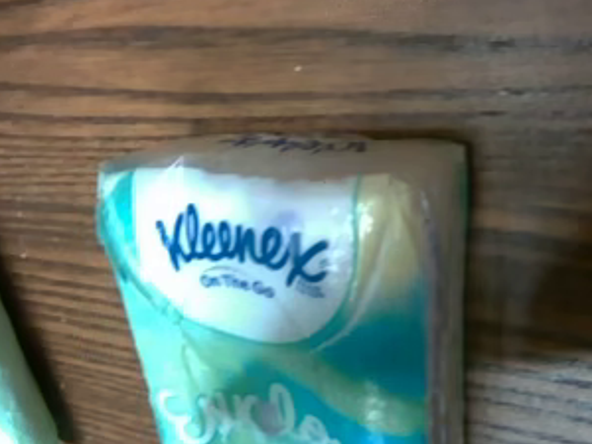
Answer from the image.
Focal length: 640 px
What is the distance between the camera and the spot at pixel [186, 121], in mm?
119 mm
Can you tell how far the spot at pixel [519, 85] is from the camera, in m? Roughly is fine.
0.09 m
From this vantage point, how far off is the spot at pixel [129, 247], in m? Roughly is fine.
0.10 m
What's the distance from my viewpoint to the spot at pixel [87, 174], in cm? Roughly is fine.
13 cm
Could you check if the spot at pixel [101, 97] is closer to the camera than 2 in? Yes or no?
no
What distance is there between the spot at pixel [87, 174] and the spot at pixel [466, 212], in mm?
79 mm
